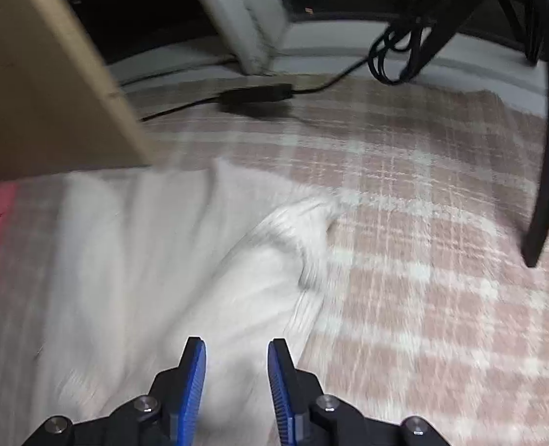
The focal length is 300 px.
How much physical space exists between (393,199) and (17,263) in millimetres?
375

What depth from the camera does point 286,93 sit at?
0.211m

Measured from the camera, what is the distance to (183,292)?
0.569ft

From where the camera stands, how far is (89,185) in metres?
0.202

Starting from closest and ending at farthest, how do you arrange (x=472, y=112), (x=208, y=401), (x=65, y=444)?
(x=65, y=444), (x=208, y=401), (x=472, y=112)

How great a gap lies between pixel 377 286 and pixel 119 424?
0.136 m

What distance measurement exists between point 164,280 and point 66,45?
0.577 ft

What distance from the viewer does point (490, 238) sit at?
0.146 meters

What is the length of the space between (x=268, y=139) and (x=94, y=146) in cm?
15.5

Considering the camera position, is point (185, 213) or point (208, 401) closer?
point (208, 401)

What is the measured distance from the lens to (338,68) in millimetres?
228

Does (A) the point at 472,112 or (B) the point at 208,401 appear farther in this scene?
(A) the point at 472,112

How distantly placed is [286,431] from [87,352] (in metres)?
0.160

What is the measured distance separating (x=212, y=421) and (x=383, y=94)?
0.247 meters

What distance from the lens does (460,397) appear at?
0.116 m

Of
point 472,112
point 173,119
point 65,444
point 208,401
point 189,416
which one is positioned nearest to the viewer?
point 65,444

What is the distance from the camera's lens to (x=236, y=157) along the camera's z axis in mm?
215

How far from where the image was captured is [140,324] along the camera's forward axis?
0.168 metres

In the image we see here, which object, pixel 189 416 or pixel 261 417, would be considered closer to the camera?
pixel 189 416

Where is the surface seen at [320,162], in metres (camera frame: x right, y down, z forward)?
(0.031, -0.040, 0.195)

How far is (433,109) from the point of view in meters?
0.193

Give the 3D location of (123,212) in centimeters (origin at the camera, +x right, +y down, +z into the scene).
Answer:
(-11.6, -1.1, 21.3)

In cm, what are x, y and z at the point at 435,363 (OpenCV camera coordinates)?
(8.7, 6.8, 12.8)
